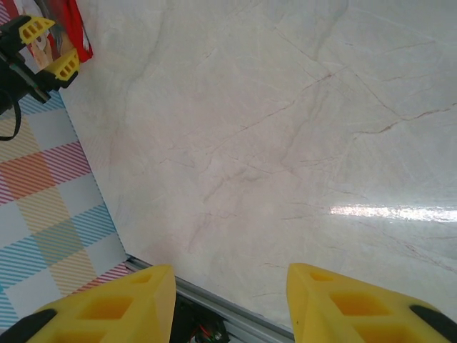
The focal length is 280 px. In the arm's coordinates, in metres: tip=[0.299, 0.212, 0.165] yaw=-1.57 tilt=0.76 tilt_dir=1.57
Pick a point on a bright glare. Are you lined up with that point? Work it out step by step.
Bright glare: pixel (441, 214)
Where the gripper would land, going straight down: (383, 150)
Offset right in the image: about 0.042 m
Offset up in the image: about -0.034 m
Image right, in the arm's axes = (cos(yaw), sin(yaw)) = (cos(-1.57), sin(-1.57)) = (0.001, -1.000)
Image up, in the arm's axes = (-sin(yaw), cos(yaw)) = (1.000, 0.001)
Move = offset right * image right + offset up * image up = 0.042 * (0.001, -1.000) + (-0.034) * (1.000, 0.001) = (-0.034, -0.042) m
Target = tip + move = (0.299, 0.212) + (-0.034, -0.042) = (0.265, 0.170) m
Length of the move = sqrt((-0.034)^2 + (-0.042)^2) = 0.054 m
Lined up (within 0.02 m)? 0.054 >= 0.02, so no
